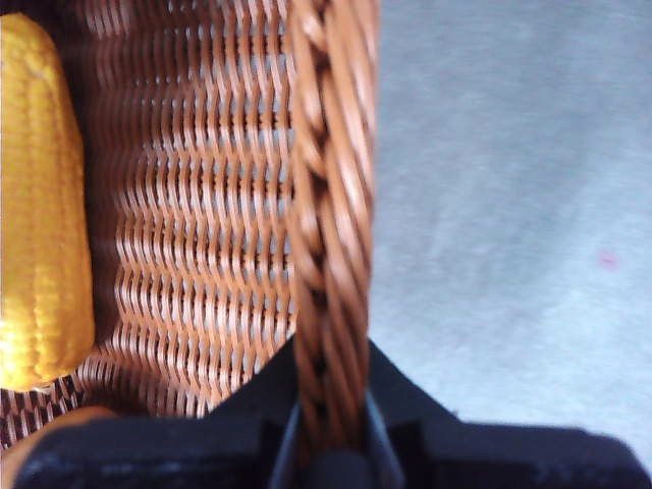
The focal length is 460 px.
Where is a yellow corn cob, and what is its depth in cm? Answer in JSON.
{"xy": [41, 204], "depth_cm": 19.1}
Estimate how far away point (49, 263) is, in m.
0.19
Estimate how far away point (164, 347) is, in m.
0.20
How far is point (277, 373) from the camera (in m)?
0.10
